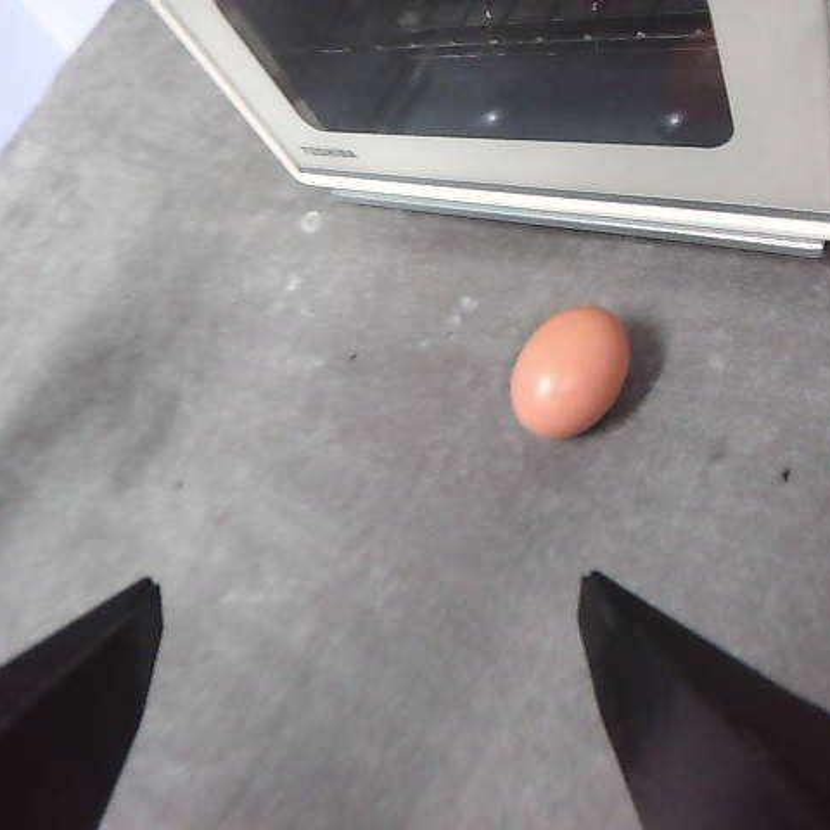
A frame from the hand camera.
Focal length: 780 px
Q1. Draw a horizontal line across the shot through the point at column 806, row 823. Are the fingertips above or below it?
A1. Above.

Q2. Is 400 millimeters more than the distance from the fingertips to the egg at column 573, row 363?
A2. Yes.

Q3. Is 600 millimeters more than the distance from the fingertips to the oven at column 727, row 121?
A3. Yes.

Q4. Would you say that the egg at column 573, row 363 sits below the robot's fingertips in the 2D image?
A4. No.

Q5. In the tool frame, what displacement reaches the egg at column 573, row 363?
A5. 81 millimeters to the right, 22 millimeters down, 193 millimeters forward.

